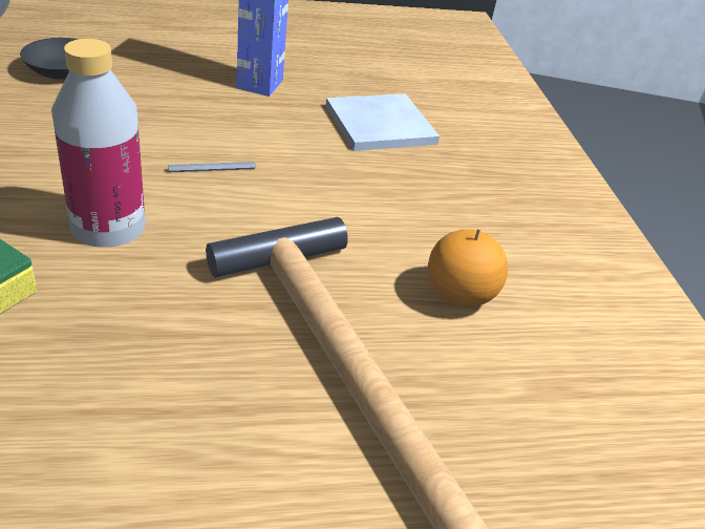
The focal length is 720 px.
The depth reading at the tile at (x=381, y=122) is 0.751 meters.
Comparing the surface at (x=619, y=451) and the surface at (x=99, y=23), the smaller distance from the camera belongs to the surface at (x=619, y=451).
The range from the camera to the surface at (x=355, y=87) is 0.826 meters.
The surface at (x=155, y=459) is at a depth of 0.424 meters.
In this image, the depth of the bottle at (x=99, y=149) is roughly 0.507 meters.
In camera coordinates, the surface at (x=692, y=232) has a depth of 2.306 meters.
